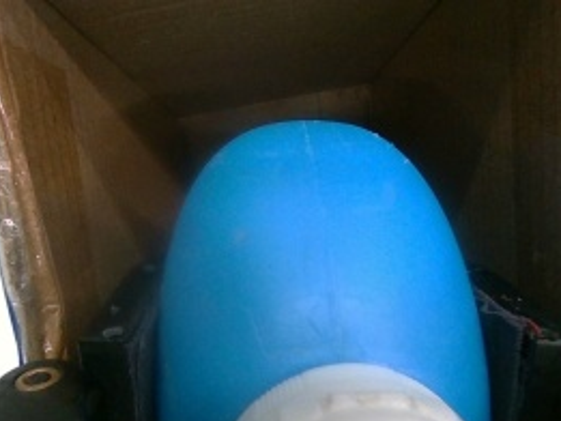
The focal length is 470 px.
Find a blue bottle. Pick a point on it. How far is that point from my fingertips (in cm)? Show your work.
Where the fingertips would meet: at (302, 289), depth ≈ 11.4 cm
Blue bottle: at (317, 280), depth ≈ 7.1 cm
Forward = object depth - fingertip depth = 7.1 - 11.4 = -4.3 cm
Right of the fingertips ≈ -0.1 cm
Down from the fingertips ≈ -0.4 cm
Distance = sqrt(forward^2 + right^2 + down^2) = sqrt((-4.3)^2 + (-0.1)^2 + (-0.4)^2) = 4.3 cm
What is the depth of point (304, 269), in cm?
7.2
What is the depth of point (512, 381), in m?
0.075
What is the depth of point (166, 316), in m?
0.080
